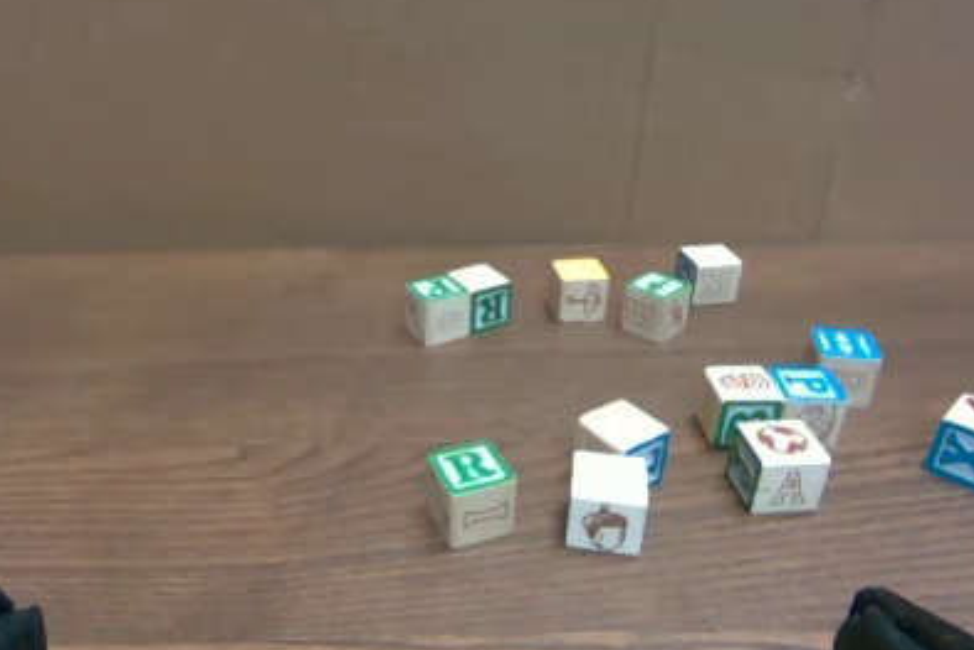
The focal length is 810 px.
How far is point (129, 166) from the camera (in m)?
0.62
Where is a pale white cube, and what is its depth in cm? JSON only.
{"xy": [606, 530], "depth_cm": 32.7}
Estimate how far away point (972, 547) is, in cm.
33.3
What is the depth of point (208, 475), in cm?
38.5
